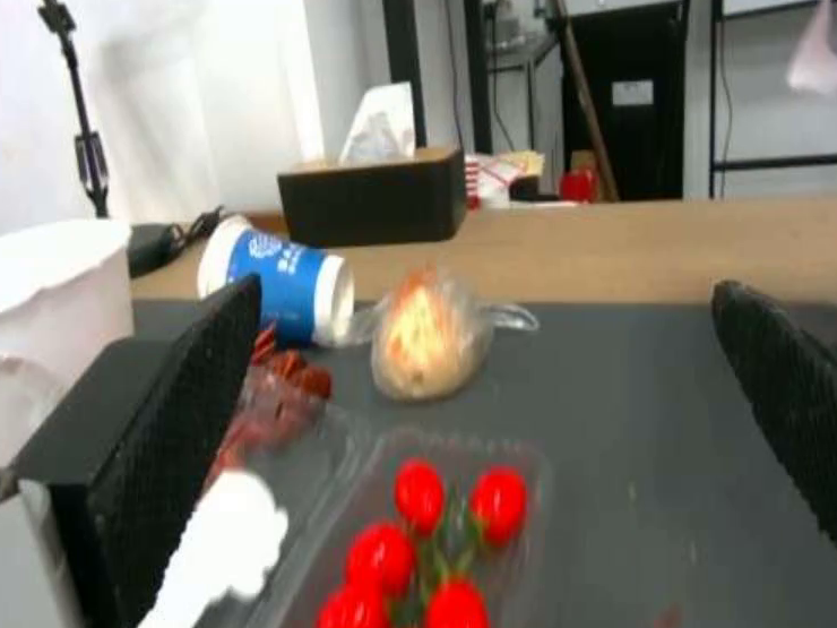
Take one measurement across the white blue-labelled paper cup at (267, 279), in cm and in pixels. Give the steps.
True span ≈ 13.4 cm
Edge pixels: (204, 254), (350, 314)
Apparent span = √((350 − 204)² + (314 − 254)²) = 158 px
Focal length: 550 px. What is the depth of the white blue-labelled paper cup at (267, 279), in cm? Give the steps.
Depth = focal length × true span ÷ apparent span = 550 × 13.4 ÷ 158 = 46.6 cm
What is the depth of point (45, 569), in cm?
6.2
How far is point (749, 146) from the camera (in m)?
2.446
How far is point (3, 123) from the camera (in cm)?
96.8
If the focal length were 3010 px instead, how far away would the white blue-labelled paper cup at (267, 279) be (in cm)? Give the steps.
Depth = focal length × true span ÷ apparent span = 3010 × 13.4 ÷ 158 = 255.3 cm
